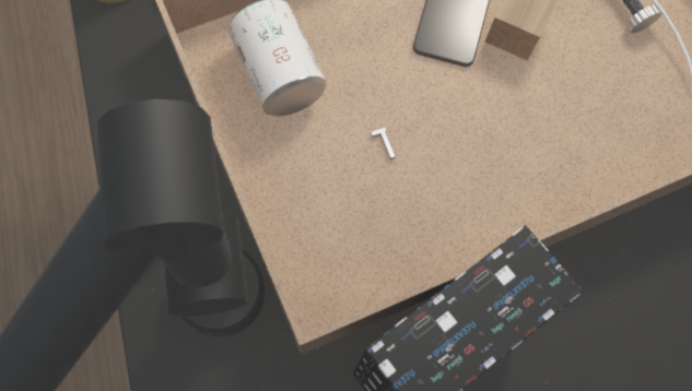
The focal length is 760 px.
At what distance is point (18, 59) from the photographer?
5.315 feet

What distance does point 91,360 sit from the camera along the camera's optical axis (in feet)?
4.69

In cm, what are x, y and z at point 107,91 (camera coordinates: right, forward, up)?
(-26.9, 85.0, 11.8)

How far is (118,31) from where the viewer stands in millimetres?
874

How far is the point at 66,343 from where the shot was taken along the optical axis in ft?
1.58

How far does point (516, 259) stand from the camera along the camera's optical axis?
0.58m

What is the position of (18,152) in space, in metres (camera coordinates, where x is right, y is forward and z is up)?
(-0.679, 1.554, 0.090)

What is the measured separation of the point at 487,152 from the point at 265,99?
0.820 ft

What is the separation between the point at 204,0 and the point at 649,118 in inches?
20.25

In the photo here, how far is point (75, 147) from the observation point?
156.1 centimetres

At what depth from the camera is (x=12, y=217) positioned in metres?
1.51

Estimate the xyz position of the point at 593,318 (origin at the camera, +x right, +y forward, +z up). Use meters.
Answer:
(0.253, 0.789, -0.126)

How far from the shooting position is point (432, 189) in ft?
2.70

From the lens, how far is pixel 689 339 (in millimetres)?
786

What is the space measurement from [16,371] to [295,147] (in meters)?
0.41

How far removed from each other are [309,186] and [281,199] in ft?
0.11
